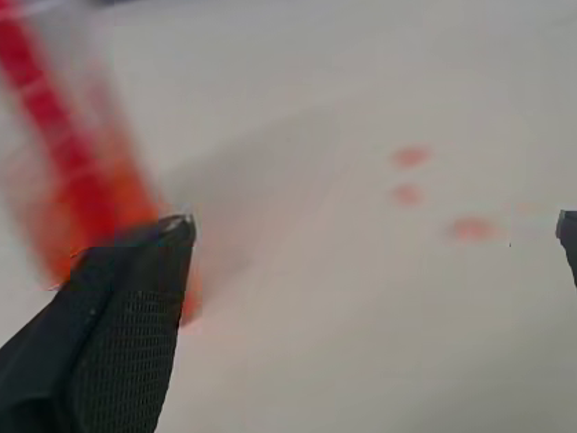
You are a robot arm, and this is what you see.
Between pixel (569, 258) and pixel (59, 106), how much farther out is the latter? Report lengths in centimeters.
4.9

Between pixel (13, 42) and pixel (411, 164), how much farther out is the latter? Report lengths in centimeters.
13.8

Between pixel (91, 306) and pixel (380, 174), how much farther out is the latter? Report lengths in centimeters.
20.2

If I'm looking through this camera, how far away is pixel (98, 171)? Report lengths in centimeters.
16.2

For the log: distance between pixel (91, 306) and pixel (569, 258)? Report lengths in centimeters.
8.2

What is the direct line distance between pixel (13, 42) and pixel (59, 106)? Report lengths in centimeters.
1.9

